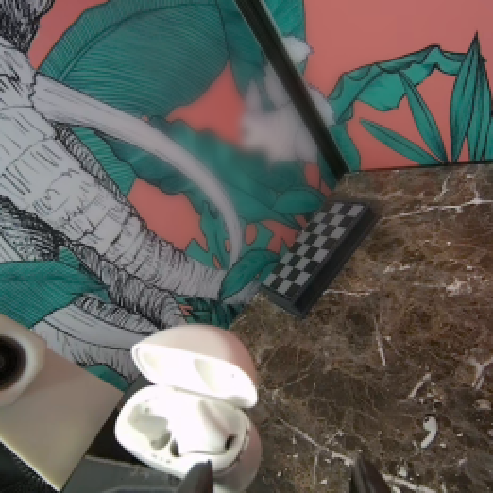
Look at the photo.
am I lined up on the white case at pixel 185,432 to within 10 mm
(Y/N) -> N
